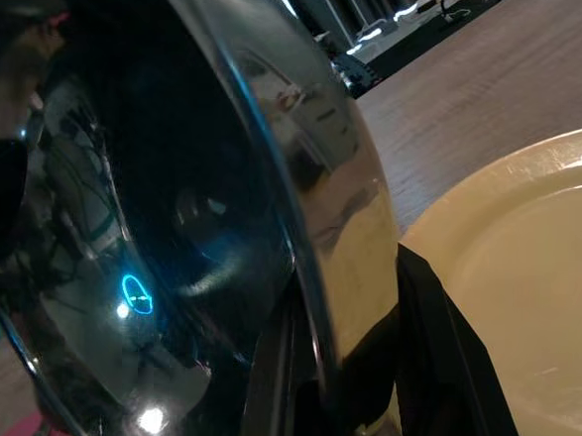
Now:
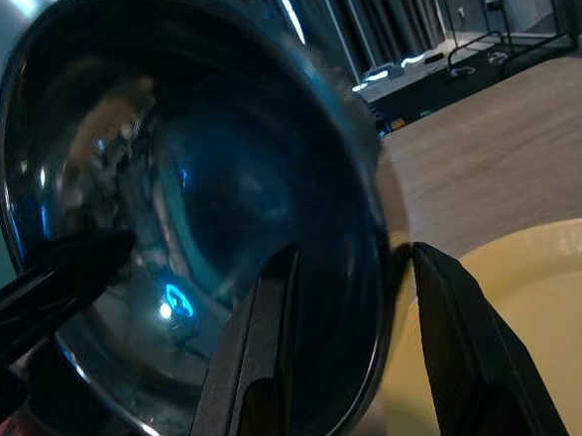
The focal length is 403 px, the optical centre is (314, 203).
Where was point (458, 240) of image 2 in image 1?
[445, 179]
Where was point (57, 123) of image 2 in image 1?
out of view
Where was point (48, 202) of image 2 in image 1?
out of view
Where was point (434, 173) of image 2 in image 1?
[420, 118]
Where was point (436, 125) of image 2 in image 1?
[420, 69]
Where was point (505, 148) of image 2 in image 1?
[489, 79]
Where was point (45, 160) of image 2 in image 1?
out of view
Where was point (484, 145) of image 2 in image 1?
[468, 80]
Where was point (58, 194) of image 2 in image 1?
out of view
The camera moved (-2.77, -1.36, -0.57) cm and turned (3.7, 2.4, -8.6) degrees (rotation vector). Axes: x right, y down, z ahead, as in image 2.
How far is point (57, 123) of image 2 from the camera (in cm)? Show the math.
In image 1: out of view, so can't triangulate
Estimated depth: about 15.2 cm
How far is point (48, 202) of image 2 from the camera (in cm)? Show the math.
In image 1: out of view, so can't triangulate
Estimated depth: about 16.8 cm
